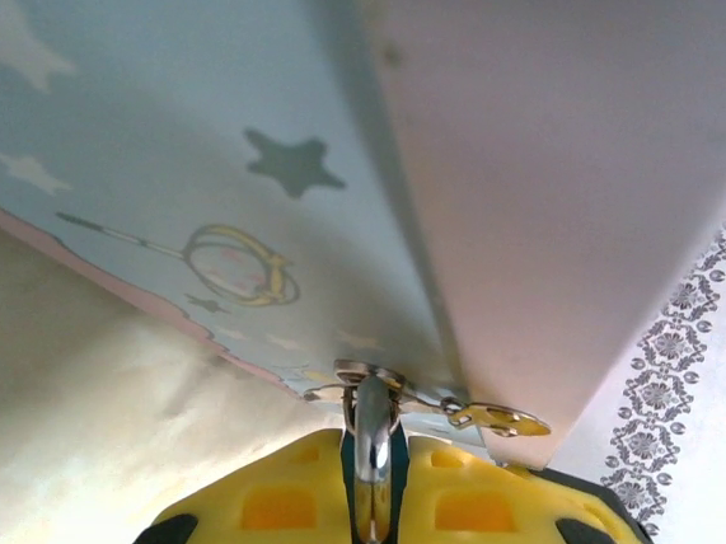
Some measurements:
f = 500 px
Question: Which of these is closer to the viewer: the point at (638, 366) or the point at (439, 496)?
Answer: point at (439, 496)

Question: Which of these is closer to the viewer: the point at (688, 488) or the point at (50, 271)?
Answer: point at (50, 271)

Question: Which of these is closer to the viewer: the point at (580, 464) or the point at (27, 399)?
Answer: point at (27, 399)

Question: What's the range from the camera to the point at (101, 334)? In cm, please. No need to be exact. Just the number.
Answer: 10

